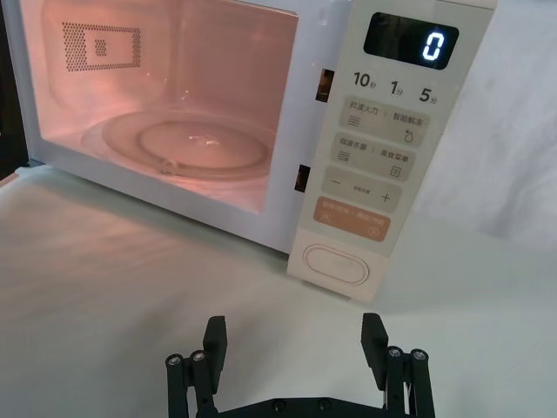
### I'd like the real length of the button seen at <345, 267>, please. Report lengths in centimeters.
about 5.8 centimeters

